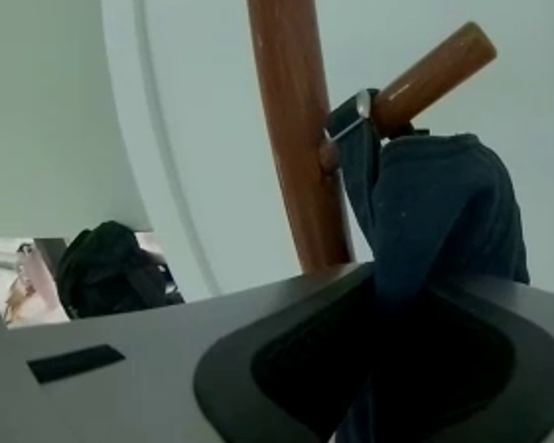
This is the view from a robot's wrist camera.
Question: Does point 446,166 fall at a range of less than 0.2m from the camera?
[A] Yes
[B] No
Answer: A

Question: Does point 422,79 fall at a range of less than 0.2m from the camera?
[A] No
[B] Yes
Answer: B

Question: Does point 292,138 fall at a range of less than 0.065m from the camera?
[A] No
[B] Yes
Answer: A

Question: Does point 424,154 fall at a range of less than 0.17m from the camera?
[A] No
[B] Yes
Answer: B

Question: Does point 476,148 fall at a range of less than 0.04m from the camera?
[A] Yes
[B] No
Answer: B

